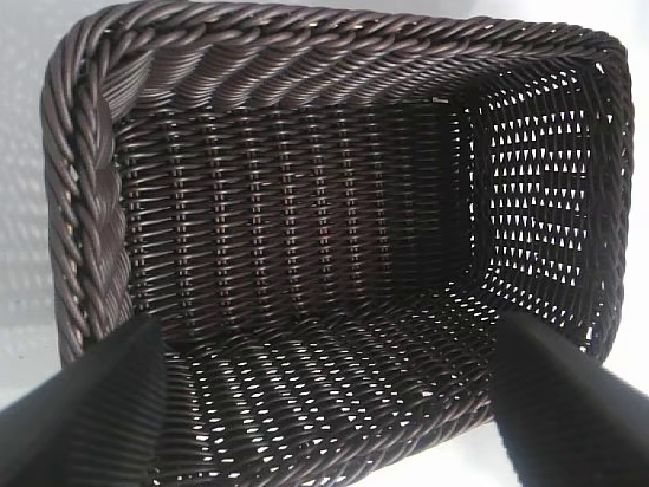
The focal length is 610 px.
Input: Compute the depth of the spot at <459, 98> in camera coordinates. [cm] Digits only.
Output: 35.0
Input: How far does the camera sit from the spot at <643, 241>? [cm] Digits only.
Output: 51.3
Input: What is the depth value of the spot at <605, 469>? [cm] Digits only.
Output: 8.3
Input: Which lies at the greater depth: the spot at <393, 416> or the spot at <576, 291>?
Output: spot at <576, 291>
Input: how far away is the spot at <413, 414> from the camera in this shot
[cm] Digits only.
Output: 27.4
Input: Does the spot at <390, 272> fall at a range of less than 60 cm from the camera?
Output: yes
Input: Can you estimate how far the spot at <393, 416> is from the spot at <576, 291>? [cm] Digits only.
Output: 13.0
